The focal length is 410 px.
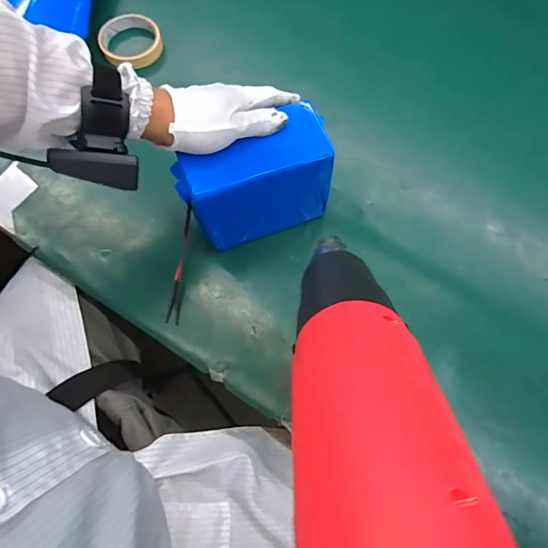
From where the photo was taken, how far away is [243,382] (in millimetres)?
457

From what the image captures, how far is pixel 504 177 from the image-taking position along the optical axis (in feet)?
1.744

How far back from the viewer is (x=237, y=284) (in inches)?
19.70

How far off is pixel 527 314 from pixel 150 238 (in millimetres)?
469

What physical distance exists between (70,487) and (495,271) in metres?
0.483

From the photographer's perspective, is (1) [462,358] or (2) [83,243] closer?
(1) [462,358]

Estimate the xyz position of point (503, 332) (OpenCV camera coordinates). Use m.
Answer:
(0.271, 0.068, 0.465)

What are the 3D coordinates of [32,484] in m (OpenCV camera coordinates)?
(-0.148, 0.130, 0.279)

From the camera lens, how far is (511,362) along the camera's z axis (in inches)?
17.70

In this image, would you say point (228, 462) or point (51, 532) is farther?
point (228, 462)

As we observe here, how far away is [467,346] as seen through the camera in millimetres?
466

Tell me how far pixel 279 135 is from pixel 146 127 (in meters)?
0.122

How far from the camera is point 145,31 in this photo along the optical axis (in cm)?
61.4

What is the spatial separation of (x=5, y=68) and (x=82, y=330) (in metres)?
0.291

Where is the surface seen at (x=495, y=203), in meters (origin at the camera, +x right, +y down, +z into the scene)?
(0.301, -0.097, 0.526)

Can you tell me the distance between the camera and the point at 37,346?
18.85 inches

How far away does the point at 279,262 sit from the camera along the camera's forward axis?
50.0cm

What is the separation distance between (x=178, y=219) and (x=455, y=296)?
1.173ft

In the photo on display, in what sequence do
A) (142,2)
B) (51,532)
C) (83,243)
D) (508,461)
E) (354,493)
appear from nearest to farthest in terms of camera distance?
(354,493) < (51,532) < (508,461) < (83,243) < (142,2)

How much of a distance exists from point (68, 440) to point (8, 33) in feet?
0.960

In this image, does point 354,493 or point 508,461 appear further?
point 508,461

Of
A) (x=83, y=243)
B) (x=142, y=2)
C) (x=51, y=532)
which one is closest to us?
(x=51, y=532)

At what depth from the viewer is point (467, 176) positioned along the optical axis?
53.8cm
